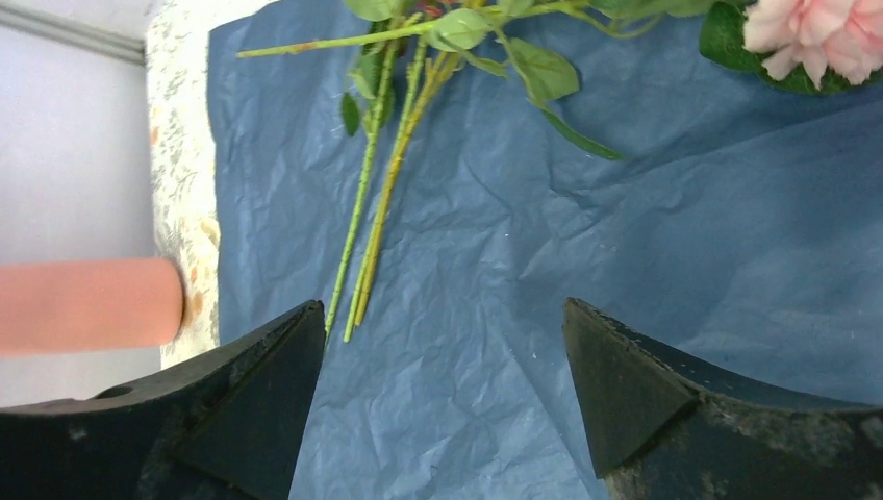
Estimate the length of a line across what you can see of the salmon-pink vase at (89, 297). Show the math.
Actual size ≈ 11.0 cm
Opposite edges: (87, 261), (93, 350)
Size in pixels = √((93 − 87)² + (350 − 261)²) = 89 px
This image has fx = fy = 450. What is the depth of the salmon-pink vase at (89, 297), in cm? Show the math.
Distance = focal length × actual size ÷ size in pixels = 450 × 11.0 ÷ 89 = 55.6 cm
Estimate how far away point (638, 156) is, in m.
0.217
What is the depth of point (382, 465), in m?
0.332
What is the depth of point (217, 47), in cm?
46.9
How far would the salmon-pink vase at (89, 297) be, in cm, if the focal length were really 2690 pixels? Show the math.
Distance = focal length × actual size ÷ size in pixels = 2690 × 11.0 ÷ 89 = 332.5 cm
